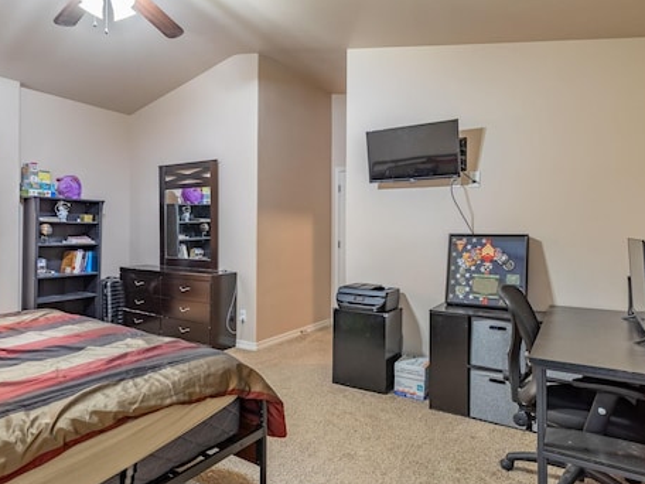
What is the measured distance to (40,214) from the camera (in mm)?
4420

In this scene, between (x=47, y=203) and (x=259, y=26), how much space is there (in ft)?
9.42

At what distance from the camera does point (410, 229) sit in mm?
3740

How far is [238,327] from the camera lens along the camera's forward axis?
4.60 meters

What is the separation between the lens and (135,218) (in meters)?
5.46

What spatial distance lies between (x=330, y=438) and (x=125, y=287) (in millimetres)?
3223

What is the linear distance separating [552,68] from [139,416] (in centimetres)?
333

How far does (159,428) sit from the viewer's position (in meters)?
1.56

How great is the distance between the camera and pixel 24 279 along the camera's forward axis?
4360 mm

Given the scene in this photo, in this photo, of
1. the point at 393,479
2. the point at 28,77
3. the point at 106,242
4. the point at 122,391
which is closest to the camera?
the point at 122,391

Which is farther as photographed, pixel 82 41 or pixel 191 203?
pixel 191 203

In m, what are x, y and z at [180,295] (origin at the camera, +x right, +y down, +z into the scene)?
(-1.44, 0.53, 4.47)

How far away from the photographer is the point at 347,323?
358cm

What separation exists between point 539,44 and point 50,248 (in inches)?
191

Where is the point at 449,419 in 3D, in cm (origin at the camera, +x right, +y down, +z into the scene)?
(81, 115, 306)

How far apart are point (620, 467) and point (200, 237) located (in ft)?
13.2

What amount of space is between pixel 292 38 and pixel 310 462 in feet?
10.7

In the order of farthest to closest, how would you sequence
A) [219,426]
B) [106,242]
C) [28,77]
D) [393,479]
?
[106,242] → [28,77] → [393,479] → [219,426]

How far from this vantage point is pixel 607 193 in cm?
316

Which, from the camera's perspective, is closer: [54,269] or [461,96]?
[461,96]

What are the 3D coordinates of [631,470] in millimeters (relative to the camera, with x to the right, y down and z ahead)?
(1099, 819, 1761)

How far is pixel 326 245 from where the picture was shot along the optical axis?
5.60m

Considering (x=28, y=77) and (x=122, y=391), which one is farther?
(x=28, y=77)
